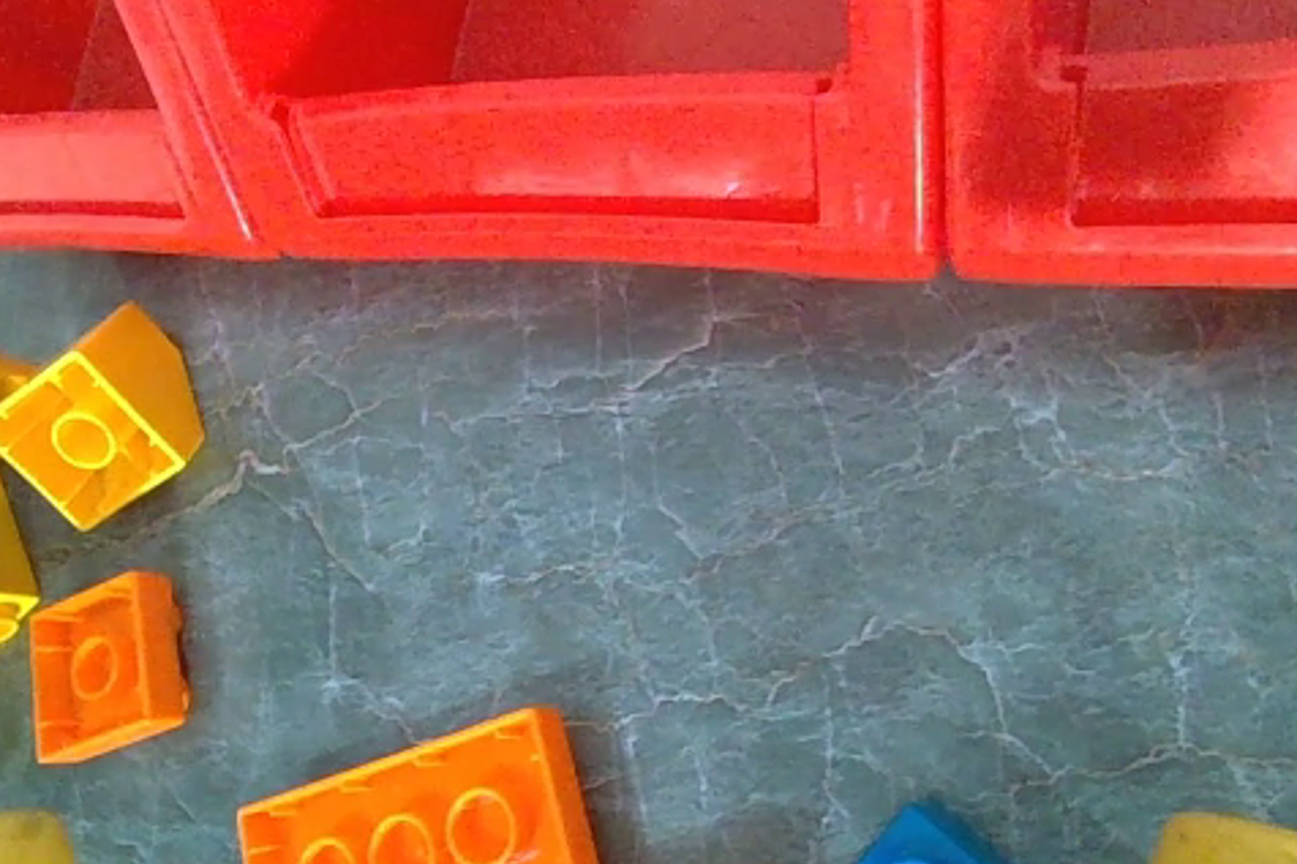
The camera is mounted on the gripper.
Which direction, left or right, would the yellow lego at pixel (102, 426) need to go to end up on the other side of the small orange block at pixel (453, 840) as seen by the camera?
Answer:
Right.
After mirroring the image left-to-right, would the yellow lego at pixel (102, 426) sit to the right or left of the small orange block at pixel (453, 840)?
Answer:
Right.
